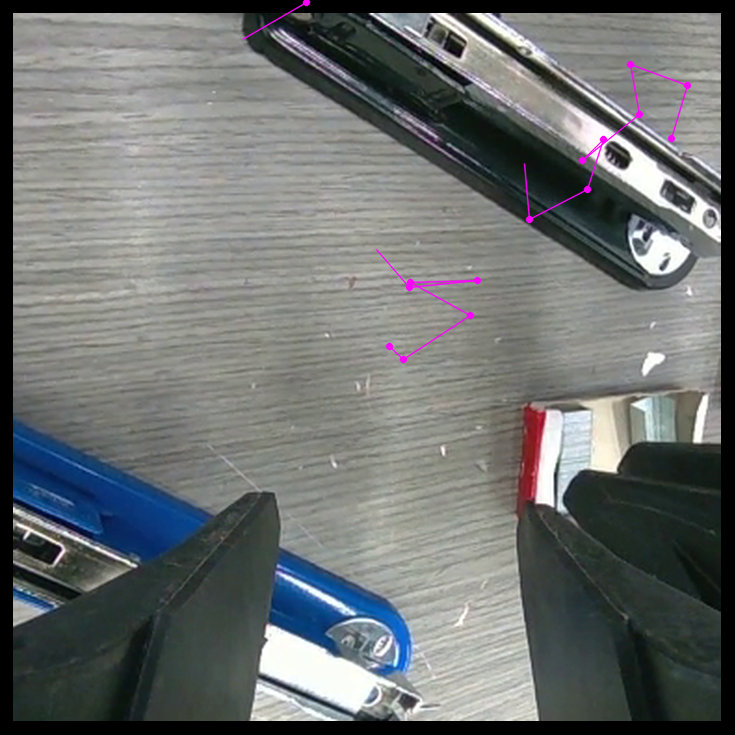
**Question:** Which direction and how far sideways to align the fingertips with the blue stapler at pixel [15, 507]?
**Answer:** left by 0.076 m

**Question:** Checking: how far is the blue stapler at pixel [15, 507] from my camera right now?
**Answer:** 0.145 m

